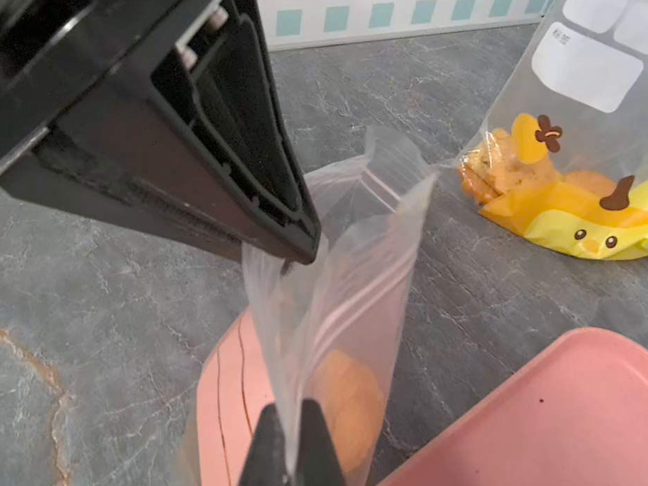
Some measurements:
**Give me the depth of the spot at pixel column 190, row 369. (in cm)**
~24.1 centimeters

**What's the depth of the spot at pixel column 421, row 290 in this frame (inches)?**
~11.4 inches

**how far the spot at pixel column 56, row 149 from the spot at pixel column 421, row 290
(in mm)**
~230 millimeters

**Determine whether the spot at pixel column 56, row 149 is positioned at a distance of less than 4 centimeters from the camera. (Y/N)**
N

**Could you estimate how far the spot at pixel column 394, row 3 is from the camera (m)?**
~0.543 meters

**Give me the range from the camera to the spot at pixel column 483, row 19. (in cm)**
~61.0 centimeters

